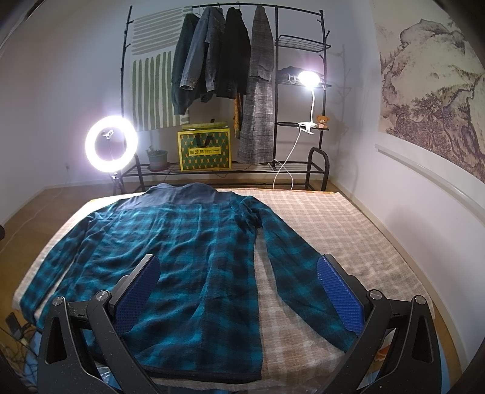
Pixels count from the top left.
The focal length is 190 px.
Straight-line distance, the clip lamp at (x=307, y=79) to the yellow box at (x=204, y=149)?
74.9 cm
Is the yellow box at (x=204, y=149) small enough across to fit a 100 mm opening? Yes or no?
no
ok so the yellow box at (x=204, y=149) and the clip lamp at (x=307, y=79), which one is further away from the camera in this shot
the yellow box
